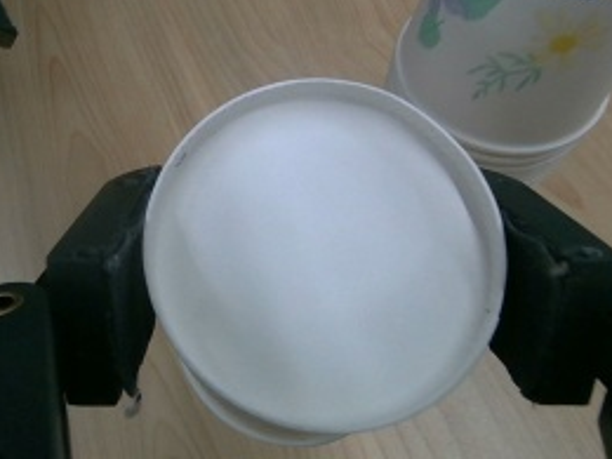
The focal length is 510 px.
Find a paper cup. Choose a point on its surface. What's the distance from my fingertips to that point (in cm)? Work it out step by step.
Where the fingertips would meet: pixel (307, 205), depth ≈ 11.2 cm
Paper cup: pixel (326, 264), depth ≈ 8.0 cm
Ahead = object depth - fingertip depth = 8.0 - 11.2 = -3.2 cm
Right of the fingertips ≈ 0.0 cm
Down from the fingertips ≈ 0.7 cm
Straight-line distance = √(ahead² + right² + down²) = √((-3.2)² + 0.0² + 0.7²) = 3.3 cm
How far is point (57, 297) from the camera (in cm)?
6.9
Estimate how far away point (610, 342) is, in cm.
7.1
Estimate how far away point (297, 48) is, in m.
0.31
